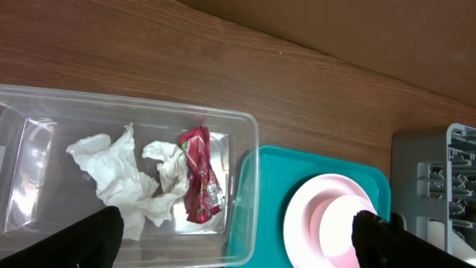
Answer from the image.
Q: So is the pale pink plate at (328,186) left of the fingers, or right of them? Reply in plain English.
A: In this image, the pale pink plate at (328,186) sits on the gripper's right.
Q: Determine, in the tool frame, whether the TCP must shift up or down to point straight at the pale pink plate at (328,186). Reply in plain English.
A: In the tool frame, the vertical direction toward the pale pink plate at (328,186) is down.
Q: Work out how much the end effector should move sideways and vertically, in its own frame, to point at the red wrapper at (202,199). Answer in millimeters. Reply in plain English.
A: To line the gripper up with the red wrapper at (202,199) in its own frame, it should move 52 mm left and 161 mm down.
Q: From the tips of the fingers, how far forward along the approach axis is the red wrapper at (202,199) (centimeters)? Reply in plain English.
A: The along-axis distance from the fingertips to the red wrapper at (202,199) works out to 20 cm.
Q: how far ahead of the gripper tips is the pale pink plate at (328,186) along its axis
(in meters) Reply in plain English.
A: For the fingertips to be even with the pale pink plate at (328,186), the arm must advance 0.27 m.
